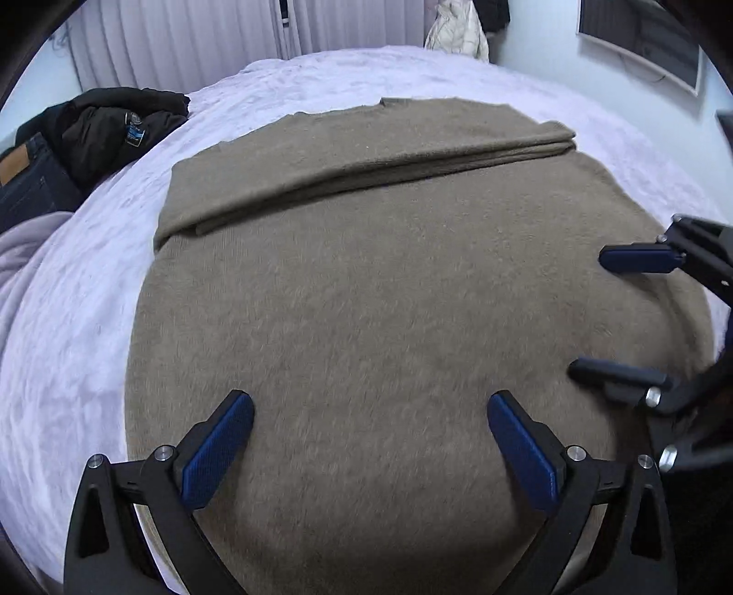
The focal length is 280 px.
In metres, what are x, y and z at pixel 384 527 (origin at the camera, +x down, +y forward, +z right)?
(0.075, 0.077, 0.005)

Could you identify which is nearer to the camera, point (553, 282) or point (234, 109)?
point (553, 282)

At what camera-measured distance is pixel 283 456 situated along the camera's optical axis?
0.093 meters

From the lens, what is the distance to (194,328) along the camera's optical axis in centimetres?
12.6

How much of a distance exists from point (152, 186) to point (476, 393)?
417 millimetres

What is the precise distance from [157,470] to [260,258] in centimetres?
12.5

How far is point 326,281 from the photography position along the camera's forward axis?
5.40 inches

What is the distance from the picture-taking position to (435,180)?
0.186 metres

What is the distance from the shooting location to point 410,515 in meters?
0.079

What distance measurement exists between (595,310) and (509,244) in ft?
0.202

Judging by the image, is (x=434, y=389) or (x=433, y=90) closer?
(x=434, y=389)

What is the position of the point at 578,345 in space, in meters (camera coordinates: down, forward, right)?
(0.016, 0.107, 0.100)

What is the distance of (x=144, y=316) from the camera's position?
135mm

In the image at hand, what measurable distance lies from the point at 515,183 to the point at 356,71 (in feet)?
2.020

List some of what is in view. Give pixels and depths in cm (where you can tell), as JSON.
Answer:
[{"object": "sleeve", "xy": [367, 169], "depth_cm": 17.8}, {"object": "brown sweater", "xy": [367, 283], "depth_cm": 13.4}, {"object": "bed", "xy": [83, 329]}]

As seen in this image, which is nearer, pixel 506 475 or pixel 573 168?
pixel 506 475

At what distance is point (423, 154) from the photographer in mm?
178

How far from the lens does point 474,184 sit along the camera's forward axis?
17.9 cm
